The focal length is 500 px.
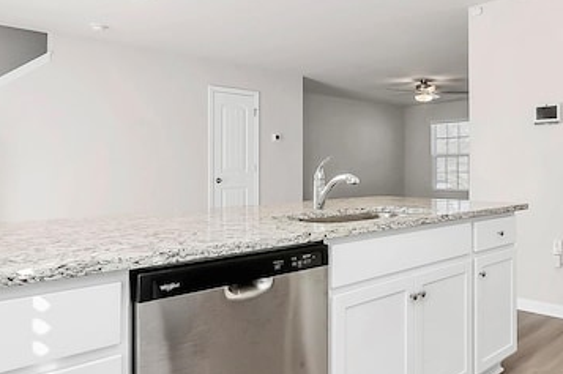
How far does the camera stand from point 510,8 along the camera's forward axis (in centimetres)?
341

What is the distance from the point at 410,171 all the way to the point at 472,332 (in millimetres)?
8213

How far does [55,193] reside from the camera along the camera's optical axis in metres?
5.02

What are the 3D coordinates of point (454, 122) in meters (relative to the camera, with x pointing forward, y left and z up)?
(9.02, -3.30, 1.23)

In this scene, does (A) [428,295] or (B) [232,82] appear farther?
(B) [232,82]

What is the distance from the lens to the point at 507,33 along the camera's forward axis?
345 cm

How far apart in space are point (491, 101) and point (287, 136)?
11.2 feet

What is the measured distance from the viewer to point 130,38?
502 centimetres

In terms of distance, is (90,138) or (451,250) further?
(90,138)

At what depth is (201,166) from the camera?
232 inches

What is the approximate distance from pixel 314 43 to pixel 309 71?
1482 mm

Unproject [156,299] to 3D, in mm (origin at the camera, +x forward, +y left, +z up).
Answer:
(1204, 280, -258)

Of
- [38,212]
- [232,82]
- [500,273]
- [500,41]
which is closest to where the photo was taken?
[500,273]

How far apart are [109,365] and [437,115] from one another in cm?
908

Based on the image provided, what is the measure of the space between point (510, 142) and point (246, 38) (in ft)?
8.94

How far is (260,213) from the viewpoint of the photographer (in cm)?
210

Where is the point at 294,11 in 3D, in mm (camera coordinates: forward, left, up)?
(4028, -116, 1429)

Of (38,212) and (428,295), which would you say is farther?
(38,212)

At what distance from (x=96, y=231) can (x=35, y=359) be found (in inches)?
21.2

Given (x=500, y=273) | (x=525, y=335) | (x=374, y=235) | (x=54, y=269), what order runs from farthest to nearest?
(x=525, y=335), (x=500, y=273), (x=374, y=235), (x=54, y=269)

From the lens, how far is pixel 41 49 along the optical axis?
5.24 m

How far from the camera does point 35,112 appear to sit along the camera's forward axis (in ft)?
16.1

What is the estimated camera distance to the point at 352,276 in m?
1.59
